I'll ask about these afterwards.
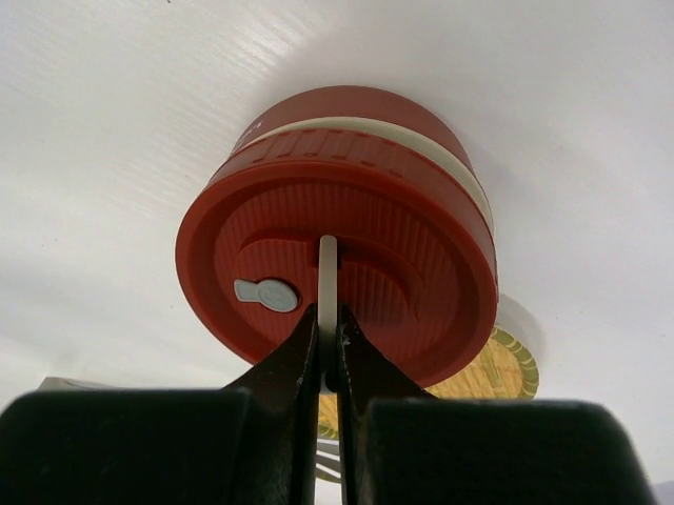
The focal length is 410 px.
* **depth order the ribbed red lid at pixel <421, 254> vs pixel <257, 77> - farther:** pixel <257, 77>
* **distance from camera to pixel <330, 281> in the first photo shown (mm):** 124
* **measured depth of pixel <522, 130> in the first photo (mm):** 169
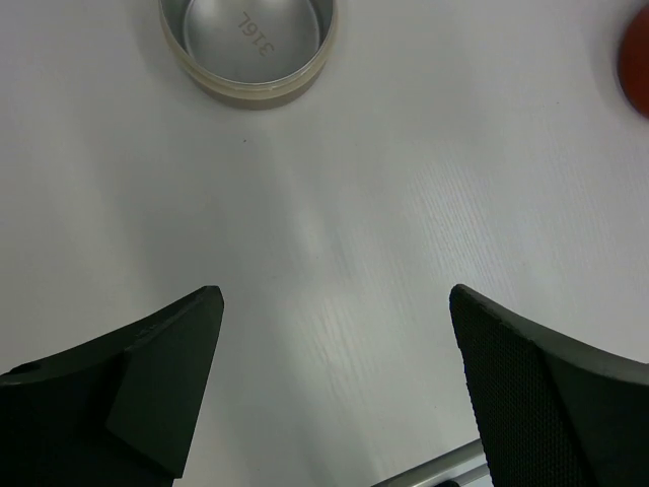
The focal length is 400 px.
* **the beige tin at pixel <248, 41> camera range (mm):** 294
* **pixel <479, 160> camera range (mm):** 325
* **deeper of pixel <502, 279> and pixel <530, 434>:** pixel <502, 279>
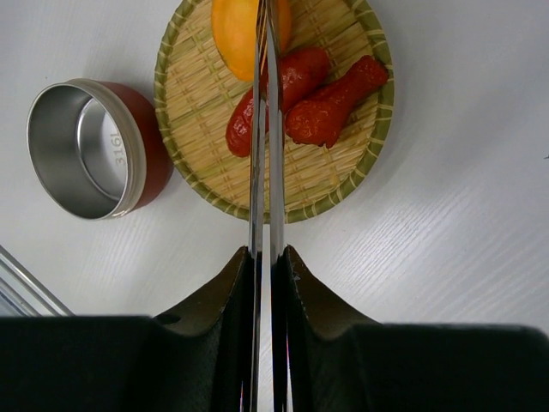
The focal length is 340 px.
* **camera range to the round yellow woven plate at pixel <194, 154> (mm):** 271
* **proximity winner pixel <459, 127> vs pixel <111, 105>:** pixel <459, 127>
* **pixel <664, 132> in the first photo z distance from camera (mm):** 165
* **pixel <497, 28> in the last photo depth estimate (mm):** 191
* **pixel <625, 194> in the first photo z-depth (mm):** 186
